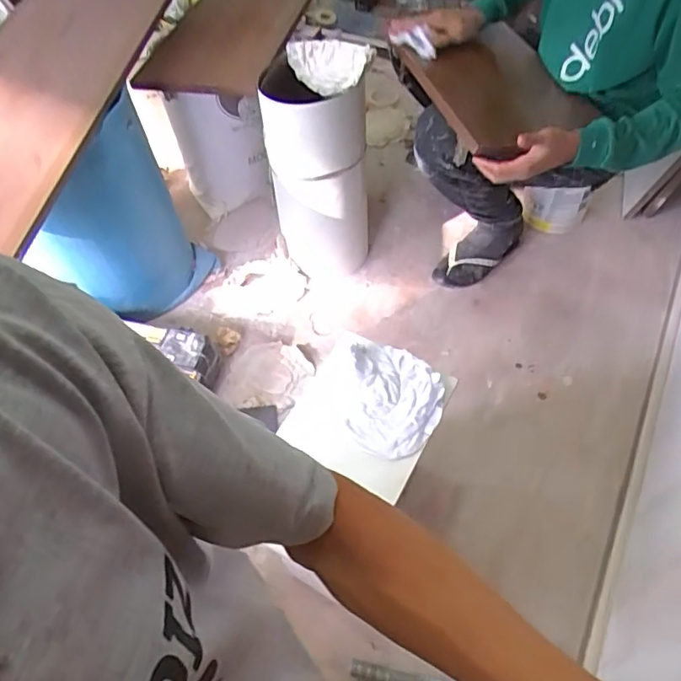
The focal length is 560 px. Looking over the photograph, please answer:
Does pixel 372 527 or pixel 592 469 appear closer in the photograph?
pixel 372 527

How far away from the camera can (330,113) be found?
1129mm

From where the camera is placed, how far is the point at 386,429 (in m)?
0.809

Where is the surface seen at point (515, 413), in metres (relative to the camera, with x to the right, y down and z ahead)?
(0.378, 0.158, 1.210)

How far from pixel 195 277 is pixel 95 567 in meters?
1.343

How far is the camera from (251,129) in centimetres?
149.6

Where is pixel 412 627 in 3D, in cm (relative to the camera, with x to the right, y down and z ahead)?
(4.4, 17.4, 34.0)

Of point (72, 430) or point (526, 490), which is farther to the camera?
point (526, 490)

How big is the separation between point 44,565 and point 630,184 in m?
1.691

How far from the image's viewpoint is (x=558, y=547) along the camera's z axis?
1.047 metres

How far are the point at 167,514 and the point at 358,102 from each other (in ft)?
3.592

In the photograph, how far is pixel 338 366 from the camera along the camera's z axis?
49.85 inches

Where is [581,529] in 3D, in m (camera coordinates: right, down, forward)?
(0.457, 0.359, 1.062)

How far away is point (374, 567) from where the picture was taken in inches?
14.19

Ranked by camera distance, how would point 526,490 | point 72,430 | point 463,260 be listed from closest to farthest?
point 72,430 → point 526,490 → point 463,260

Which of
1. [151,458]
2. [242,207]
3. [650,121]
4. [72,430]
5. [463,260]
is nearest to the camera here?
[72,430]

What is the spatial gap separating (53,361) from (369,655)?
2.940 ft

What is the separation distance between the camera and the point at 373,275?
1.471 metres

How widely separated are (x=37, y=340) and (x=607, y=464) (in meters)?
1.159

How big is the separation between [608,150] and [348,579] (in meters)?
0.932

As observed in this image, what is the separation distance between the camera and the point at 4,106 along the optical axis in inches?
41.64

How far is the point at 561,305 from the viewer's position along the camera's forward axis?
1353 millimetres

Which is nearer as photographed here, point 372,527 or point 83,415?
point 83,415
